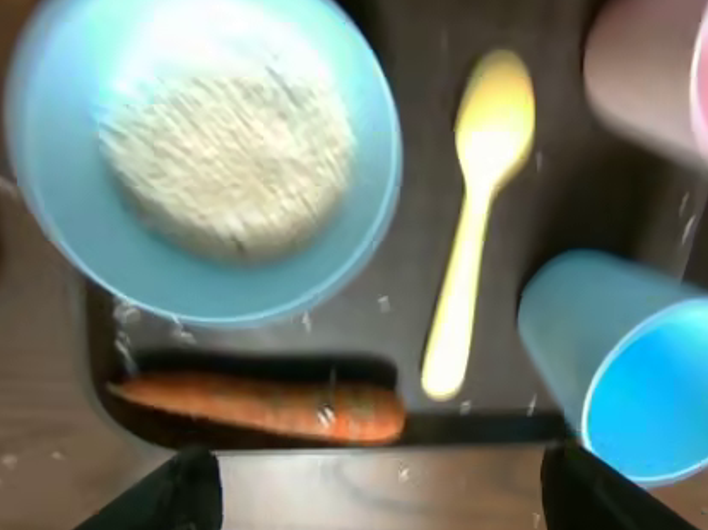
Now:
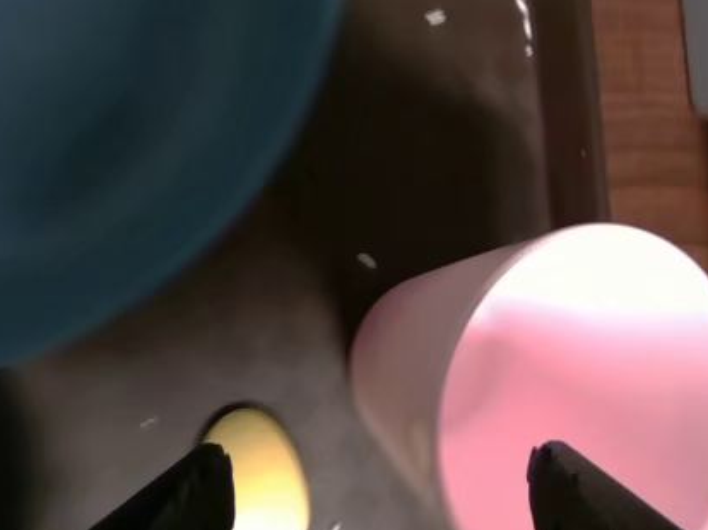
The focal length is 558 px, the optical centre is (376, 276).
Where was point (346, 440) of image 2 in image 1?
[563, 98]
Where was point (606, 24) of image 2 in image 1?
out of view
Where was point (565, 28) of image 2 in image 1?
out of view
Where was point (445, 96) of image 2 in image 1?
out of view
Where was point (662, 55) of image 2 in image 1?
out of view
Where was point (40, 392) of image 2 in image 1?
[382, 0]
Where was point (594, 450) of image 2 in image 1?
out of view
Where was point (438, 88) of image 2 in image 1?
out of view
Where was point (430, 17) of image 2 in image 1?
out of view
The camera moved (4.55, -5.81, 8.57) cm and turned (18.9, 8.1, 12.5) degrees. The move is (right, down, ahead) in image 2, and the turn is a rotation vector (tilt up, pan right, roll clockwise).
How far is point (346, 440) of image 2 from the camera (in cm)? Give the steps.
Same point in image 1: (563, 98)
Lens distortion: small
Without the rotation = (563, 98) rotated by (-18.9, -8.1, -12.5) degrees = (451, 265)
Disparity in y = 265 - 440 = -175 px
Pixels from centre = 265 - 276 = -11 px
Depth = (focal length * move down - pixels from centre * move ahead) / disparity = (558 * (-5.81) - (-11) * 8.57) / (-175) = (-3241.98 - (-94.27)) / (-175) = -3147.71 / (-175) = 18.0 cm
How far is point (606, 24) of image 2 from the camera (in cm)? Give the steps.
Same point in image 1: out of view, so can't triangulate
Depth ~ 21.9 cm
